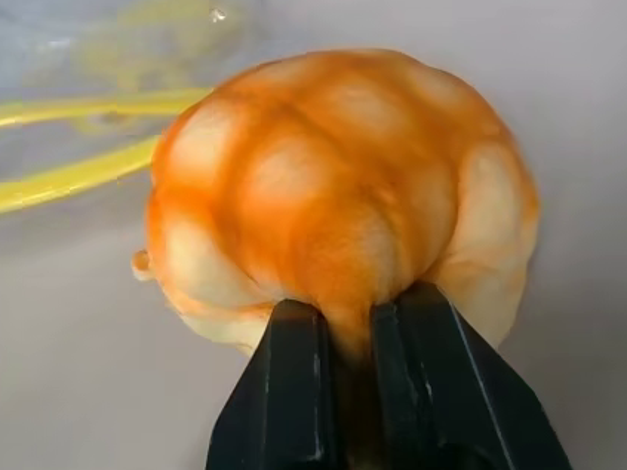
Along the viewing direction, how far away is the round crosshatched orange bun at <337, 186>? 8cm
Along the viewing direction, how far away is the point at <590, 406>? 11cm
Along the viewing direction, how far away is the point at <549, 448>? 6cm
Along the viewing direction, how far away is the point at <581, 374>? 12cm
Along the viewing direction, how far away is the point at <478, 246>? 9cm
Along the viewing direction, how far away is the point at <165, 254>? 9cm
